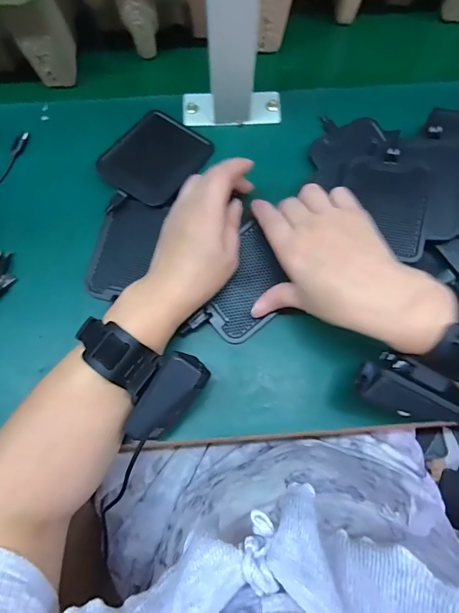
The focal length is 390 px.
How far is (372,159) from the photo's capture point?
0.366m

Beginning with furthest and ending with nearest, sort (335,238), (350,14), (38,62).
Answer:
(350,14) > (38,62) > (335,238)

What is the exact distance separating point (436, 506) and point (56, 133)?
0.585 meters

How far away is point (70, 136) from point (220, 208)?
0.210 metres

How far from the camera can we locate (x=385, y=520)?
334 mm

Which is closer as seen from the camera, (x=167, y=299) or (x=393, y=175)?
(x=167, y=299)

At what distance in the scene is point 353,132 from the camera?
0.382 m

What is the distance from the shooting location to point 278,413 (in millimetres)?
331

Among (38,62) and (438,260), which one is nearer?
(438,260)

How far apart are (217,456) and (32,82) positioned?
46.1cm

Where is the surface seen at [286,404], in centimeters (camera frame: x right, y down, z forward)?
(5.0, 8.4, 33.3)

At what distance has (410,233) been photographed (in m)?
0.340

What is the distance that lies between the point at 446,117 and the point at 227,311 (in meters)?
0.269

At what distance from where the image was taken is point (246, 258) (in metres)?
0.347

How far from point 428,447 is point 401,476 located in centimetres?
37.5

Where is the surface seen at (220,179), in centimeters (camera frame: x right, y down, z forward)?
(-0.7, -10.0, 30.1)

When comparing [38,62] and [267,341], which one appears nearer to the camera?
[267,341]

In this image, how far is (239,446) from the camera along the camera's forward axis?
1.495ft

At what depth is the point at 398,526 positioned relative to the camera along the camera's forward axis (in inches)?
13.03

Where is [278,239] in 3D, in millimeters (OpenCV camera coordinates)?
(37, -51, 293)

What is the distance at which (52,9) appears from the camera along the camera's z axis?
1.150 feet

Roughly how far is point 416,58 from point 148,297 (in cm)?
48.0

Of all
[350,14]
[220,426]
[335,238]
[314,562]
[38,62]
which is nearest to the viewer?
[314,562]
